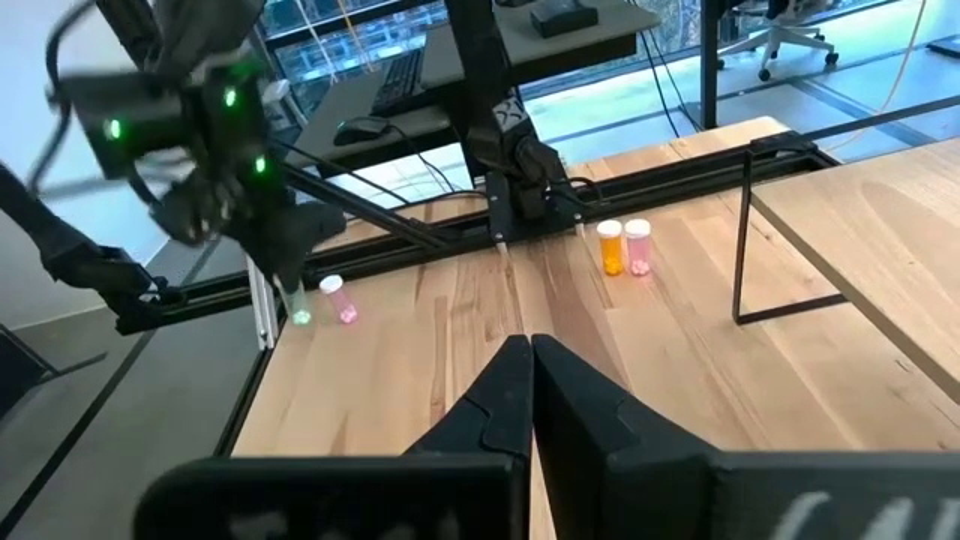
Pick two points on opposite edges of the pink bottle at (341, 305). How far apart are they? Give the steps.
Real span ≈ 6.5 cm
Endpoints: (328, 276), (349, 323)
Span in pixels = √((349 − 328)² + (323 − 276)²) = 51 px
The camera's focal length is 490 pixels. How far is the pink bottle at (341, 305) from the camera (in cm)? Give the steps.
Depth = focal length × real span ÷ span in pixels = 490 × 6.5 ÷ 51 = 62.5 cm
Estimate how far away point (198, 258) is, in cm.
277.9
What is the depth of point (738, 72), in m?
2.993
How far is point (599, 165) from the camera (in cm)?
78.2
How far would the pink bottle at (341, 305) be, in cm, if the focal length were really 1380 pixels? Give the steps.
Depth = focal length × real span ÷ span in pixels = 1380 × 6.5 ÷ 51 = 175.9 cm
